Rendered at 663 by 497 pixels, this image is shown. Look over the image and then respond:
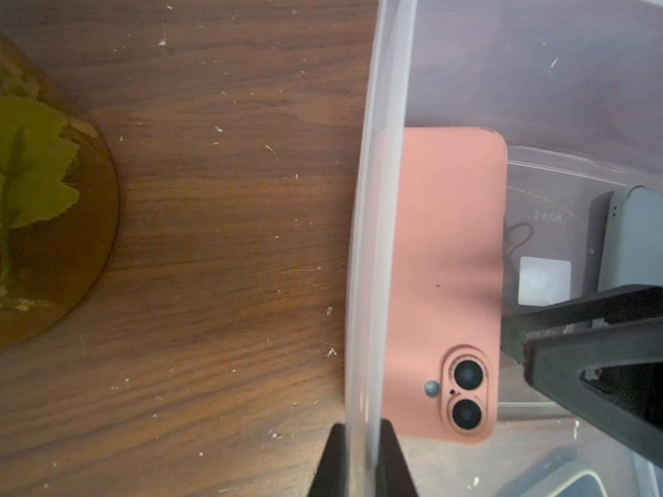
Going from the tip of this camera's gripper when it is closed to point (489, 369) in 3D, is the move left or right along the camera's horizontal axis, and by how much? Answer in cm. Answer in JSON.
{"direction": "right", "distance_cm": 6.9}

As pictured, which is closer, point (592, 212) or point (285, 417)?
point (285, 417)

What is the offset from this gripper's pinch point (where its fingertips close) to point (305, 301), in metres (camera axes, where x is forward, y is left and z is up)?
(0.077, 0.023, 0.025)

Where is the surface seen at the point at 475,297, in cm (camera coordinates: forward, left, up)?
(13.1, -7.1, -2.3)

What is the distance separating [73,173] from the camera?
0.491 ft

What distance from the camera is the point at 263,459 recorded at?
0.157m

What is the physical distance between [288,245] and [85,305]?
0.108m

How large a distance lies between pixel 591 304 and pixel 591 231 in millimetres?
95

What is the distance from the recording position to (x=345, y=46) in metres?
0.190

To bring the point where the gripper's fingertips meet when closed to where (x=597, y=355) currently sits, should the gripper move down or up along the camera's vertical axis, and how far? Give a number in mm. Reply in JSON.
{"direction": "up", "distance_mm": 23}

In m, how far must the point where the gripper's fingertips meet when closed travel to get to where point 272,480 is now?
0.103

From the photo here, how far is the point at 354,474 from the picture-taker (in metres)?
0.071

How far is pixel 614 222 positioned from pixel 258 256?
0.800ft

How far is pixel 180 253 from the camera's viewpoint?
0.538 feet

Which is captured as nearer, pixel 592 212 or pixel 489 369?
pixel 489 369

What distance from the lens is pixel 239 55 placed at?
181 millimetres

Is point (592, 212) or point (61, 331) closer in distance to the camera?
point (61, 331)

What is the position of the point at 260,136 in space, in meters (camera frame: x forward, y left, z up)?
(0.177, 0.042, 0.063)

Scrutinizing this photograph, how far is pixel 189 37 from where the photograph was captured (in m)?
0.178

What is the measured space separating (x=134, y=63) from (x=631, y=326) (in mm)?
255

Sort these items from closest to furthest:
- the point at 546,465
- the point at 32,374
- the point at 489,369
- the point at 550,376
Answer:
the point at 550,376 → the point at 489,369 → the point at 32,374 → the point at 546,465

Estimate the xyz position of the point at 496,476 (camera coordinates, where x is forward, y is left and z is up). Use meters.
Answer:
(0.171, -0.111, -0.144)

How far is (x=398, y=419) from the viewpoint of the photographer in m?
0.131

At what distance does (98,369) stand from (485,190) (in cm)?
21.9

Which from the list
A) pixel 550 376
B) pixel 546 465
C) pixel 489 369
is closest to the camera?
pixel 550 376

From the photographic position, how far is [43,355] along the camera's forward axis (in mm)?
150

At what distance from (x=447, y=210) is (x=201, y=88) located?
0.156 m
